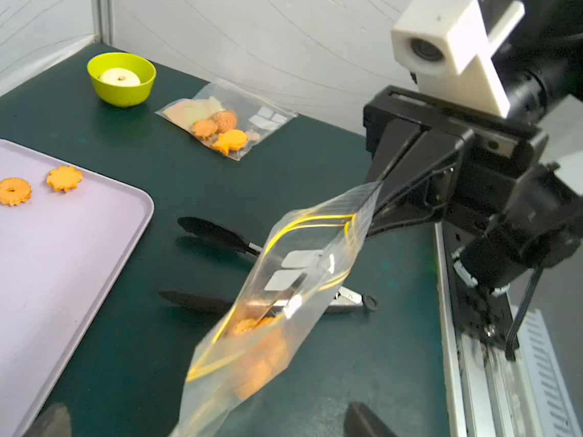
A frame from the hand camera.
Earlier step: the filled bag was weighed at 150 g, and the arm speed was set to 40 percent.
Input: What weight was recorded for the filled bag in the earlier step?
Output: 150 g
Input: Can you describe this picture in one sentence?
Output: A black robot arm holds up a clear zip bag with orange pieces in it over a dark green table, where there are also a pale tray, a green bowl, tongs and another bag.
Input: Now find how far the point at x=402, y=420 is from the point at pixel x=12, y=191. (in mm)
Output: Straight line: 492 millimeters.
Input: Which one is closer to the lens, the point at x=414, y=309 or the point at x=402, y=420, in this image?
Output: Should be the point at x=402, y=420.
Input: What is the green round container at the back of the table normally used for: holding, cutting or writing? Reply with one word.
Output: Holding
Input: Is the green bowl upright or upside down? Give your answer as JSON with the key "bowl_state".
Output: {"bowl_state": "upright"}
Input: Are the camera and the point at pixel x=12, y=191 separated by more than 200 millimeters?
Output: Yes.
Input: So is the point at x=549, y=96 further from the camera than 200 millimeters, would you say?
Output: Yes.
